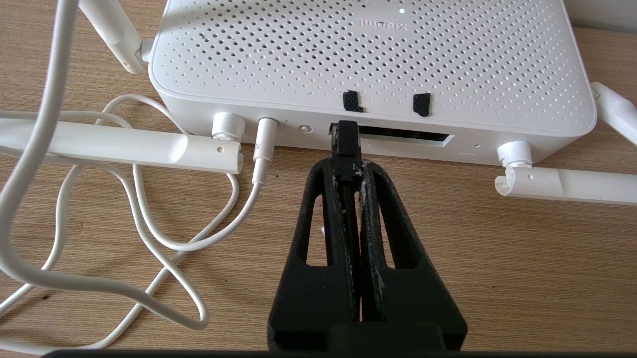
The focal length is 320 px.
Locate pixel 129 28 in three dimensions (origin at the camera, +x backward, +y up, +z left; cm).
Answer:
(-13.5, 6.4, 7.8)

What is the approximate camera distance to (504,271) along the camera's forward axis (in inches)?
5.97

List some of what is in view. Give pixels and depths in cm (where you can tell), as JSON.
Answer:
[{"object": "router", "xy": [373, 59], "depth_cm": 14.2}, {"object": "ethernet cable", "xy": [347, 141]}]

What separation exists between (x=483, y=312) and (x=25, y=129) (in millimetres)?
201

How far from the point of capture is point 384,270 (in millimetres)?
82

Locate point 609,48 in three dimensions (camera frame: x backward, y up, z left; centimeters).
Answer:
(-22.8, 9.5, -20.5)

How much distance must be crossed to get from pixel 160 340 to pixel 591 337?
187 millimetres

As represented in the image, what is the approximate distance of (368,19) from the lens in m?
0.15

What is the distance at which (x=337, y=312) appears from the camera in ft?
0.23

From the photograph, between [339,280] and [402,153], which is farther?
[402,153]

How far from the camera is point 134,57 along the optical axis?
0.14 metres

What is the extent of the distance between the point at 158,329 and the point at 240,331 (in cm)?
3.2

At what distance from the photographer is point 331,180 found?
0.11m

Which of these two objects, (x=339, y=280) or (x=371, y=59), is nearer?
(x=339, y=280)

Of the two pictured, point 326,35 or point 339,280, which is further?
point 326,35

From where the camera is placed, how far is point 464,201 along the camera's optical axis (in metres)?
0.16

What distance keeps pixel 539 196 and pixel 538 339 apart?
64 mm

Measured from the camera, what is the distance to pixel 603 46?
8.95 inches
